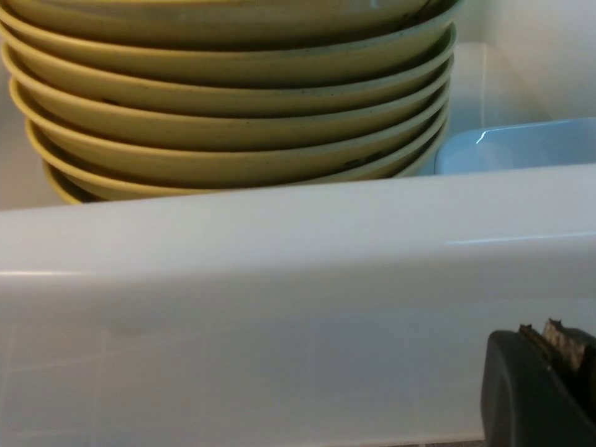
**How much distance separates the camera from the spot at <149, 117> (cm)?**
19.4 cm, roughly.

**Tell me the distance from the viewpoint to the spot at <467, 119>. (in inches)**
I'd say 18.1 in.

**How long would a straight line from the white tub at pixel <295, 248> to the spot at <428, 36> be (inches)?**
It's about 5.1 in.

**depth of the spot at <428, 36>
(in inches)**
That's 8.3 in.

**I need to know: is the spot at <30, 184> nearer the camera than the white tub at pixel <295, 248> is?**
No.

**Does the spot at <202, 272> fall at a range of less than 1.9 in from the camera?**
No.

